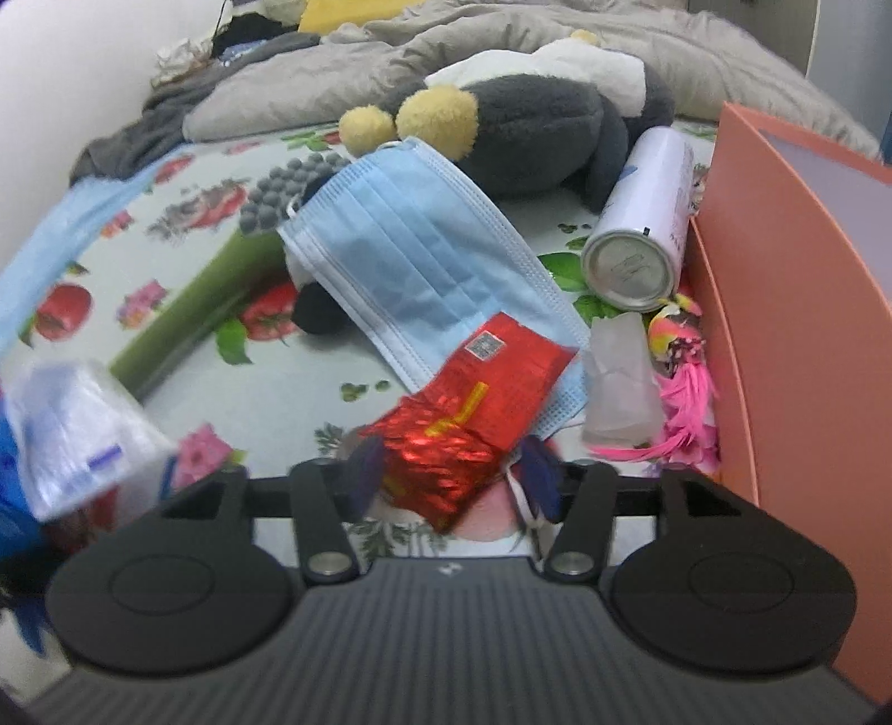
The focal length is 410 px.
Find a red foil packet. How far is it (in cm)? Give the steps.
Position in the image: (474, 413)
Edge pixels: (392, 498), (534, 331)
Apparent span = √((534 − 392)² + (498 − 331)²) = 219 px
True span ≈ 10.0 cm
Depth = focal length × true span ÷ apparent span = 410 × 10.0 ÷ 219 = 18.7 cm
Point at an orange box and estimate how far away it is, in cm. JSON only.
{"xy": [781, 313], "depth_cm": 12.9}
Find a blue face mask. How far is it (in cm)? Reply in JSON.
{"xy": [413, 246], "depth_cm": 20.3}
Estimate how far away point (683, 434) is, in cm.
17.5
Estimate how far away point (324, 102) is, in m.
0.45
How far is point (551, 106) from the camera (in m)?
0.23
